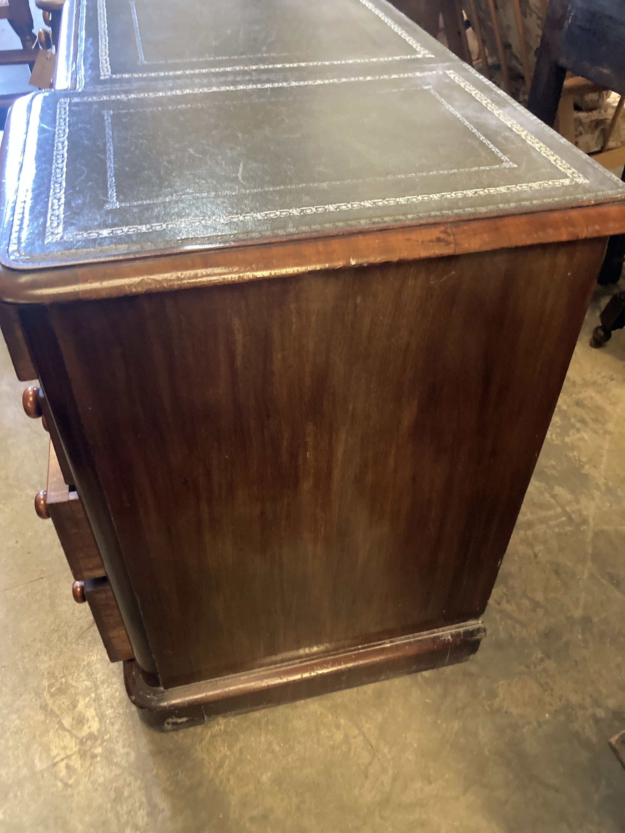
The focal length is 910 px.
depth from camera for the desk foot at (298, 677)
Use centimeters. 148.9 centimeters
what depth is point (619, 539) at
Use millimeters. 1787 millimeters
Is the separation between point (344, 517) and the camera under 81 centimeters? No
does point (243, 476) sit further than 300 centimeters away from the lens No
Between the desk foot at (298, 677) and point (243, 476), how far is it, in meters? 0.466 meters
